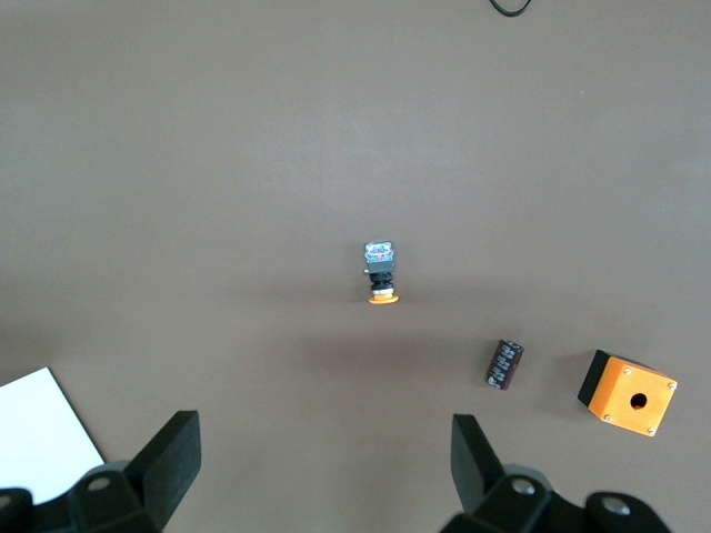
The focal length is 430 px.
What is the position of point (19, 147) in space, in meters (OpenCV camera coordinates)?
(-0.455, -0.163, 0.571)

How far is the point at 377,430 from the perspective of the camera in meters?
0.610

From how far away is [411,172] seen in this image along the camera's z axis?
0.559 m

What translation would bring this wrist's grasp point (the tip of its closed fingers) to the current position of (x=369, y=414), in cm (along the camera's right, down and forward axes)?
(2.6, 14.8, 44.3)

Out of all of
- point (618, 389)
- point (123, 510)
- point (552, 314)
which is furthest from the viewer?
point (552, 314)

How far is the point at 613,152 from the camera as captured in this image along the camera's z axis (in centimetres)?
54.7

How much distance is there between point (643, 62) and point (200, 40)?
22.02 inches

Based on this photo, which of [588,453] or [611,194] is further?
[588,453]

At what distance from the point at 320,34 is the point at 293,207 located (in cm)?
21.9

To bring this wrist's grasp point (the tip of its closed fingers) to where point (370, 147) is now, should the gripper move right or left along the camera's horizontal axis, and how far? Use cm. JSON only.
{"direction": "right", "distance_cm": 2.7}

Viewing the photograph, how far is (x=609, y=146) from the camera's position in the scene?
0.546 m

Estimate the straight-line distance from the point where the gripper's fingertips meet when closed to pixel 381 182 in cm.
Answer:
43.6

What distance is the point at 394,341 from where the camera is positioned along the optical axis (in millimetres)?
591

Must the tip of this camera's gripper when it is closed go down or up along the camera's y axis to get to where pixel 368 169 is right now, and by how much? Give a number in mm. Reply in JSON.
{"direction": "up", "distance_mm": 189}

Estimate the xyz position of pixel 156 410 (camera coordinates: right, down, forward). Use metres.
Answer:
(-0.292, 0.205, 0.617)

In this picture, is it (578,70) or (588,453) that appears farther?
(588,453)

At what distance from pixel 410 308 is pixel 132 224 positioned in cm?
39.4

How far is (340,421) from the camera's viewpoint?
610 millimetres

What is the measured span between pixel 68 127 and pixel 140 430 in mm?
433

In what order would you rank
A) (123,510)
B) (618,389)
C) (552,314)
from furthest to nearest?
(552,314)
(618,389)
(123,510)

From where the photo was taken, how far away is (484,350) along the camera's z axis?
589 mm

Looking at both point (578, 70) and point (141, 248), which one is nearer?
point (578, 70)

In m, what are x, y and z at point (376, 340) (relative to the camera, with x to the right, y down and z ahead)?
(0.024, 0.099, 0.592)

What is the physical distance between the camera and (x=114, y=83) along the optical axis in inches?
21.87

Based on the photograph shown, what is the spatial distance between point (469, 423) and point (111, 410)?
64.3 cm

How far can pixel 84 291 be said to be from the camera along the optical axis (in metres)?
0.596

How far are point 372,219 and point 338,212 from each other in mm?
46
